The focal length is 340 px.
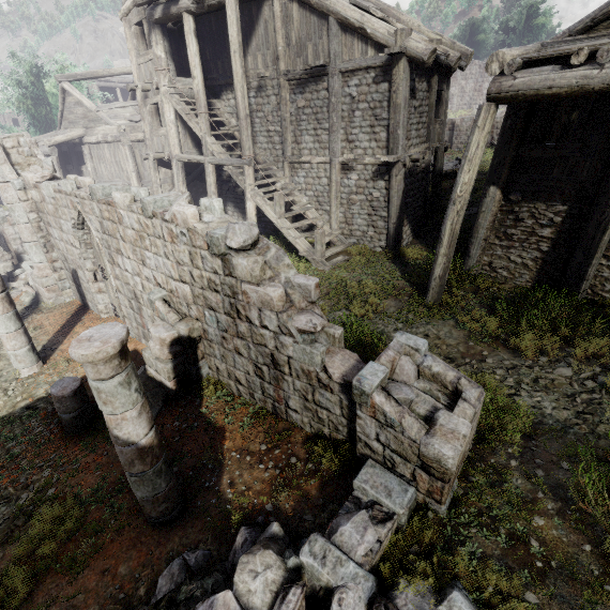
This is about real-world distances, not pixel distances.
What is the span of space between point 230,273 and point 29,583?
16.4ft

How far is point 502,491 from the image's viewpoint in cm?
460

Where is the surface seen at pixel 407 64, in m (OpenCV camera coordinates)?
(3.09, -7.28, 10.53)

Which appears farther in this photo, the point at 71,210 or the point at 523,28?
the point at 523,28

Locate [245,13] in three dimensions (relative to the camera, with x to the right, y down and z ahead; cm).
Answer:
(-227, -1109, 1317)

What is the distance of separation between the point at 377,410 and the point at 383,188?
9.85m

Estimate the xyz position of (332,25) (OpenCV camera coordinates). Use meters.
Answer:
(0.89, -9.17, 11.37)

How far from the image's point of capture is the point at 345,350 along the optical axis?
566cm

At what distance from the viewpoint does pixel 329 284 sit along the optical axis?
11.5 m

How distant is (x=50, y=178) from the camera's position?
35.9 ft

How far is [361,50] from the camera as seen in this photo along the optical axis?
1126cm

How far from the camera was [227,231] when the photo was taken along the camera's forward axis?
18.0ft

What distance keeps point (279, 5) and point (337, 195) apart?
6753 mm

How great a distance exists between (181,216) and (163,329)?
103 inches

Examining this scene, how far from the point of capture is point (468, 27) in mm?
65441

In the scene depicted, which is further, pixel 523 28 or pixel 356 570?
pixel 523 28

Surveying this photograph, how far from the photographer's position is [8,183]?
11.2 metres

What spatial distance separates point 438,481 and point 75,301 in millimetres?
13822

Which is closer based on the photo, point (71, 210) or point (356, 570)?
point (356, 570)

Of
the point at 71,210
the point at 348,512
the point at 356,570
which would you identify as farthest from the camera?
the point at 71,210

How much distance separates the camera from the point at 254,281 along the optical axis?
5448 millimetres

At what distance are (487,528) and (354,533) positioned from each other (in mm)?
1764

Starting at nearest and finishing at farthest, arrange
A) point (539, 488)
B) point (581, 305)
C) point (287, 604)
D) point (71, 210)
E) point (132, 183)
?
1. point (287, 604)
2. point (539, 488)
3. point (581, 305)
4. point (71, 210)
5. point (132, 183)
